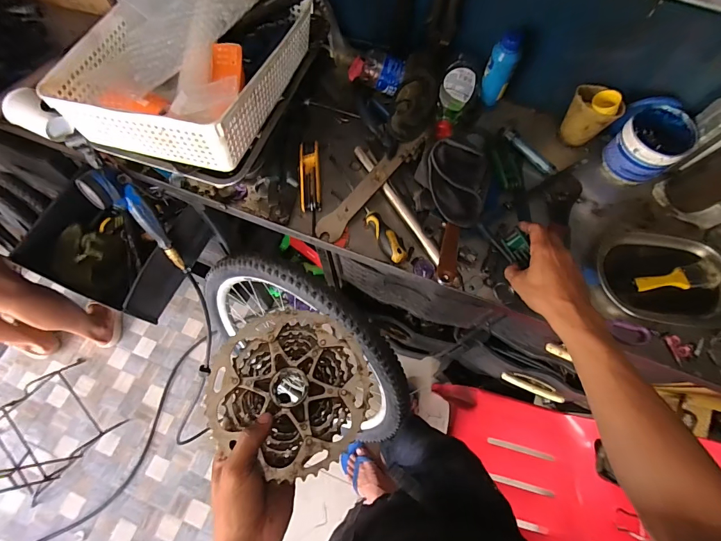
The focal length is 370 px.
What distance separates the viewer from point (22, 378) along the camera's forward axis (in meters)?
1.390

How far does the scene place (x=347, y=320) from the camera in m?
0.808

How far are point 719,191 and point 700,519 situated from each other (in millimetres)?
516

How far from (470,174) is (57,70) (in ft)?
1.996

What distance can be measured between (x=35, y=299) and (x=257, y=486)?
1174 millimetres

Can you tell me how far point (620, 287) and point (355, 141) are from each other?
0.620m

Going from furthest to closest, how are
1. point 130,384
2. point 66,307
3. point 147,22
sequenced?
point 130,384
point 66,307
point 147,22

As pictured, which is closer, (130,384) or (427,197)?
(427,197)

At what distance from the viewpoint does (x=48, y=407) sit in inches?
52.68

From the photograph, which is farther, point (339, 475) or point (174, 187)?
point (339, 475)

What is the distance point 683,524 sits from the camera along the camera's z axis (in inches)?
12.81

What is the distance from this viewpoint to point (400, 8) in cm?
63.9

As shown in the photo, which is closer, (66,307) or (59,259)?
(59,259)

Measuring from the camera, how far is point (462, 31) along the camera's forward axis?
637 mm

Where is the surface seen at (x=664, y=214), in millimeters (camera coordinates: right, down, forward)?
(534, -99, 644)

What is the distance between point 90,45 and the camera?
1.628 feet

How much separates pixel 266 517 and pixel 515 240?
48.5cm

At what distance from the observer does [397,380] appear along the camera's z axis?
2.856ft

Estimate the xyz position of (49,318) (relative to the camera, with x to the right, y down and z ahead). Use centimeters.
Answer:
(-97.7, 15.1, 117.0)

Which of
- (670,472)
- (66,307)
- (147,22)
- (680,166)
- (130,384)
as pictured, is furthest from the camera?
(130,384)

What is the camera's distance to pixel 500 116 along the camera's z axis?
2.424 feet

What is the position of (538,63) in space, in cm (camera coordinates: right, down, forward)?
(30.2, -35.0, 62.0)

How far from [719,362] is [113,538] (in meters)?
1.666
